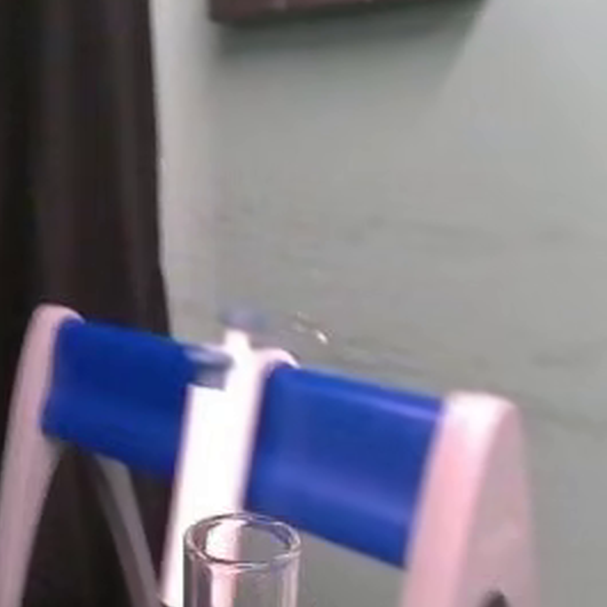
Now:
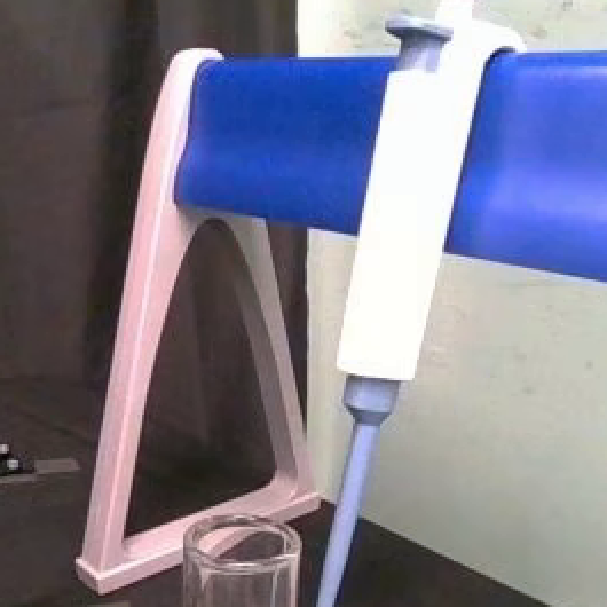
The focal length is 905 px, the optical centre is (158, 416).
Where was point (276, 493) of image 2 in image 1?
out of view
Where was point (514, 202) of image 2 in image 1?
[287, 479]
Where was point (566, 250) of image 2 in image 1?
[321, 522]
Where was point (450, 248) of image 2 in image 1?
[245, 506]
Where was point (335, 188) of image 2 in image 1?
[161, 446]
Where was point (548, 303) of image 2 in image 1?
hidden
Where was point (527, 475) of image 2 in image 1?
[372, 603]
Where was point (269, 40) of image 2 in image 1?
[134, 227]
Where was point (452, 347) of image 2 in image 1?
hidden
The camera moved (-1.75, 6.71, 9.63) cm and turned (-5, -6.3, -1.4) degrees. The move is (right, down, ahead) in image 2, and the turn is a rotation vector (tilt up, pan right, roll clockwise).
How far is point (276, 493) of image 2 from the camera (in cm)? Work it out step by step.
In image 1: out of view, so can't triangulate
Depth ≈ 58.3 cm
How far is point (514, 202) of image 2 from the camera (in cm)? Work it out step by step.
In image 1: (287, 479)
Lens distortion: small
Without the rotation = (287, 479) rotated by (5, 6.3, 1.4) degrees = (390, 405)
Parallax in y = 405 - 202 = 203 px
Pixels from centre = 405 - 416 = -11 px
Depth = (focal length * move down - pixels from centre * move ahead) / parallax = (905 * 6.71 - (-11) * 9.63) / 203 = (6072.55 - (-105.93)) / 203 = 6178.48 / 203 = 30.4 cm
